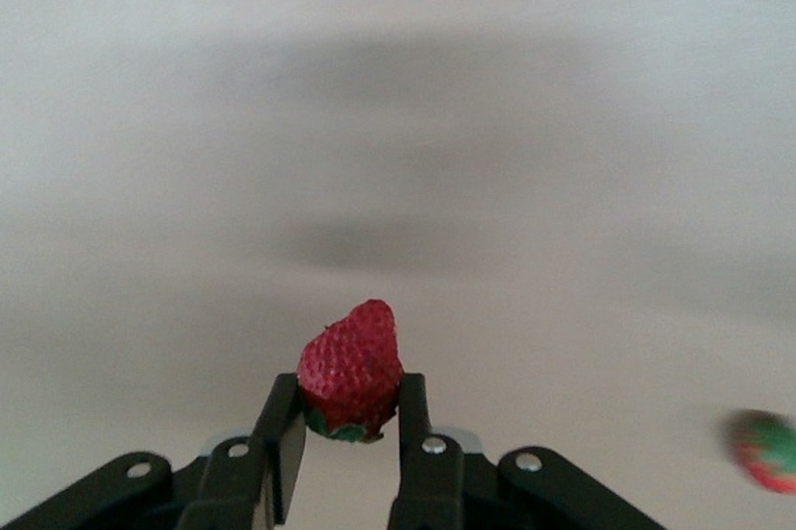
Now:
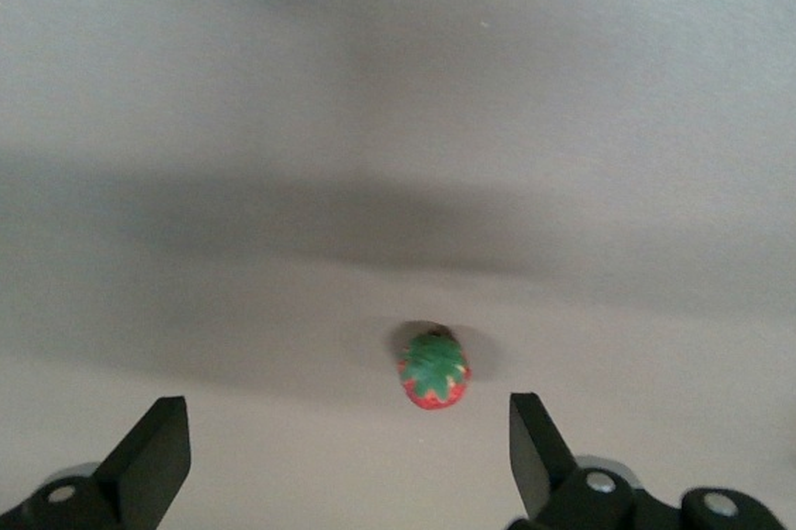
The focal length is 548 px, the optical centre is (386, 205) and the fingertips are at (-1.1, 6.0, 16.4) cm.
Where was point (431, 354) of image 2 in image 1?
[781, 439]
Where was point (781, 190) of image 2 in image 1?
out of view
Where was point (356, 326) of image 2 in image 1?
[683, 416]
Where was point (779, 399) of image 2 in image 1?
out of view
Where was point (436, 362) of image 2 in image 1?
[789, 448]
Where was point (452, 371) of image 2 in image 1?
out of view
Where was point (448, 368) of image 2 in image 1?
out of view
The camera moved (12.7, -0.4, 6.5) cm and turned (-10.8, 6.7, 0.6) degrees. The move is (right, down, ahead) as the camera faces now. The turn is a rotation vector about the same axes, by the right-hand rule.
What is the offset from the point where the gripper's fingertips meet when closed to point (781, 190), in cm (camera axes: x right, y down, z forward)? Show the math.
Same point in image 1: out of view, so can't triangulate
Depth by eye ≈ 19.2 cm
Right of the camera ≈ 14.0 cm
Down from the camera ≈ -0.5 cm
Offset = (right, down, depth) - fingertips = (14.0, -0.5, 19.2) - (-1.1, 6.0, 16.4) = (15.1, -6.5, 2.8) cm
Would the fingertips close on that exact spot? no
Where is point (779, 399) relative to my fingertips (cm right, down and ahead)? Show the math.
Same point in image 1: out of view, so can't triangulate
Depth by eye ≈ 23.2 cm
Right of the camera ≈ 16.9 cm
Down from the camera ≈ 8.4 cm
Offset = (right, down, depth) - fingertips = (16.9, 8.4, 23.2) - (-1.1, 6.0, 16.4) = (18.0, 2.4, 6.8) cm
Would the fingertips close on that exact spot? no
